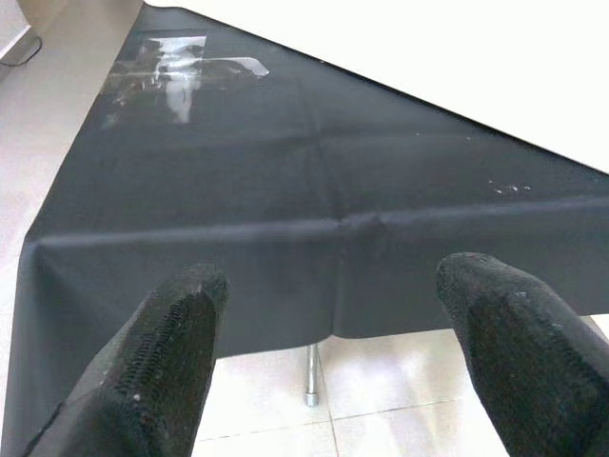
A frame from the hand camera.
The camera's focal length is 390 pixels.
additional distance the surface at (398, 439) beyond the surface at (224, 231):
50 centimetres
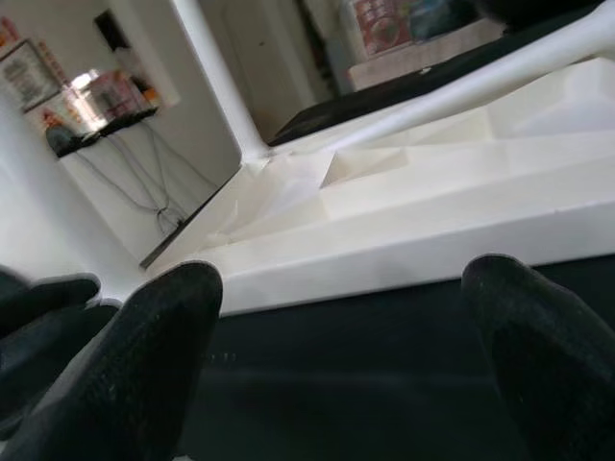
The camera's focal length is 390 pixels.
additional distance the surface at (531, 67) beyond the surface at (429, 272):
15 centimetres
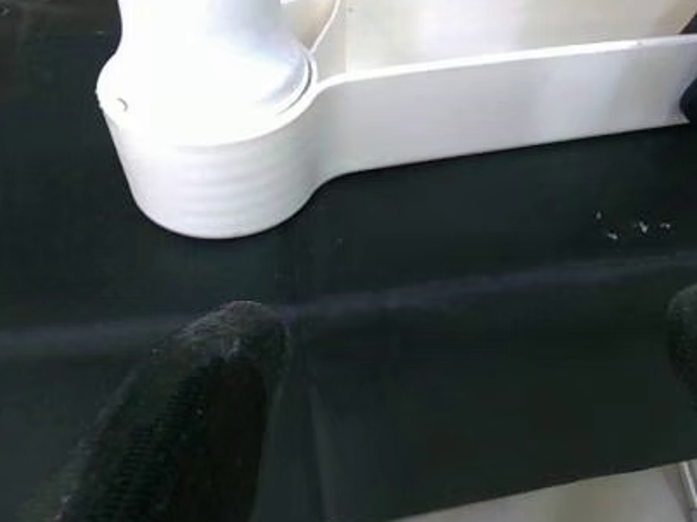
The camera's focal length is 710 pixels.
additional distance the surface at (218, 42) beyond the surface at (213, 325):
10 centimetres
